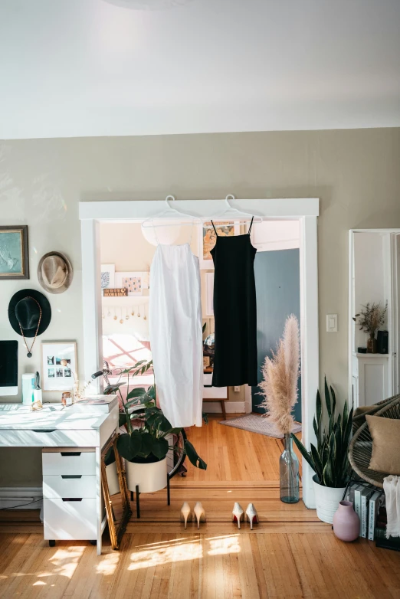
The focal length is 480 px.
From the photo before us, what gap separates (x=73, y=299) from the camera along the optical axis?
3.31 metres

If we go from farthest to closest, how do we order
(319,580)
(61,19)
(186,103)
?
(186,103) > (319,580) > (61,19)

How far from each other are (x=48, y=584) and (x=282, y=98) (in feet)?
9.77

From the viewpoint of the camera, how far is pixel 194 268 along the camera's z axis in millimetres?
3236

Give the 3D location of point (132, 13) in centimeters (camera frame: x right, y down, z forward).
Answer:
(-27, -114, 191)

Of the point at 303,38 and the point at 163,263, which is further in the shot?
the point at 163,263

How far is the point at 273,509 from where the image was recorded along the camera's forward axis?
10.7 feet

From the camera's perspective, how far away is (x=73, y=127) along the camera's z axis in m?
3.21

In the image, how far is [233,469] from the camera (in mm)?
3975

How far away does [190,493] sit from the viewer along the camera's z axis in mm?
3525

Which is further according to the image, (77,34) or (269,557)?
(269,557)

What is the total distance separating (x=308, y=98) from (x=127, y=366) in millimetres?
3778

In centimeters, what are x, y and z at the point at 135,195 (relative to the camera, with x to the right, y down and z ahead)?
(-44, -71, 328)

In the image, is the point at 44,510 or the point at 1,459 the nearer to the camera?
the point at 44,510

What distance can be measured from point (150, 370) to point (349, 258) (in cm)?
293

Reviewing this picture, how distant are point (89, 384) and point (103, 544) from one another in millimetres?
999

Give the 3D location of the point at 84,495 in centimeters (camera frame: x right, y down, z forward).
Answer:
(-66, 113, 277)

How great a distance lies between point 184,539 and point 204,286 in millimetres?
3548

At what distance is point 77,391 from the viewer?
10.8 ft

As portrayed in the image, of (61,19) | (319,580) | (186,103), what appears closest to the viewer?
(61,19)

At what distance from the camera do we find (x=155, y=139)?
3.27 m

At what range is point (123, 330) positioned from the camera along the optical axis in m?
6.25

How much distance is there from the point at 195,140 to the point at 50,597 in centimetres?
279
